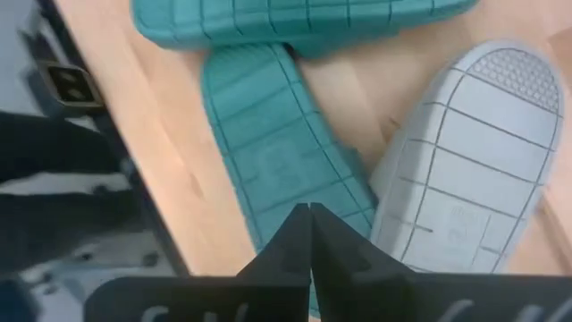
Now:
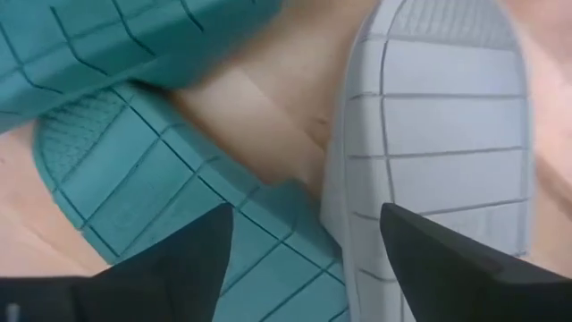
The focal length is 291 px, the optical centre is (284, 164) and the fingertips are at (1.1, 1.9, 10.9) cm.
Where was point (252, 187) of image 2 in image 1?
[334, 140]
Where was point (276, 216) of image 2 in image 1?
[345, 162]
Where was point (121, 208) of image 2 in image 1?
[245, 121]
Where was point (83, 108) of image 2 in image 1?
[246, 50]
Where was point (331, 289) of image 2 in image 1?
[363, 224]
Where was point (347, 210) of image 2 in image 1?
[395, 173]
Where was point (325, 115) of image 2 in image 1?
[398, 118]
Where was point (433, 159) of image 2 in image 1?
[465, 162]
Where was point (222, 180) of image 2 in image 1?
[320, 126]
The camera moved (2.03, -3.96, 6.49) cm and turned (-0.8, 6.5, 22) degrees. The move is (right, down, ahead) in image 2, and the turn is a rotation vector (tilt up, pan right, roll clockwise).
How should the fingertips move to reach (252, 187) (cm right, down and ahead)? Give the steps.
Match in image 1: (334, 140)
Lens distortion: small
Without the rotation = (334, 140) rotated by (0.8, -6.5, -22) degrees = (288, 126)
Parallax in y = 126 - 187 = -61 px
Pixels from centre = 126 - 164 = -38 px
Depth = (focal length * move down - pixels from centre * move ahead) / parallax = (291 * (-3.96) - (-38) * 6.49) / (-61) = (-1152.36 - (-246.62)) / (-61) = -905.74 / (-61) = 14.8 cm
Right of the camera = (x - centre x) * depth / focal length = (252 - 284) * 14.8 / 291 = -1.6 cm
Down from the camera = (y - centre y) * depth / focal length = (187 - 164) * 14.8 / 291 = 1.2 cm
Offset = (right, down, depth) - fingertips = (-1.6, 1.2, 14.8) - (1.1, 1.9, 10.9) = (-2.7, -0.7, 3.9) cm
Between the fingers? no
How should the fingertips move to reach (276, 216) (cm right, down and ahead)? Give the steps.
Match in image 1: (345, 162)
Lens distortion: small
Without the rotation = (345, 162) rotated by (0.8, -6.5, -22) degrees = (306, 142)
Parallax in y = 142 - 216 = -74 px
Pixels from centre = 142 - 164 = -22 px
Depth = (focal length * move down - pixels from centre * move ahead) / parallax = (291 * (-3.96) - (-22) * 6.49) / (-74) = (-1152.36 - (-142.78)) / (-74) = -1009.58 / (-74) = 13.6 cm
Right of the camera = (x - centre x) * depth / focal length = (276 - 284) * 13.6 / 291 = -0.4 cm
Down from the camera = (y - centre y) * depth / focal length = (216 - 164) * 13.6 / 291 = 2.4 cm
Offset = (right, down, depth) - fingertips = (-0.4, 2.4, 13.6) - (1.1, 1.9, 10.9) = (-1.5, 0.5, 2.7) cm
Between the fingers? no
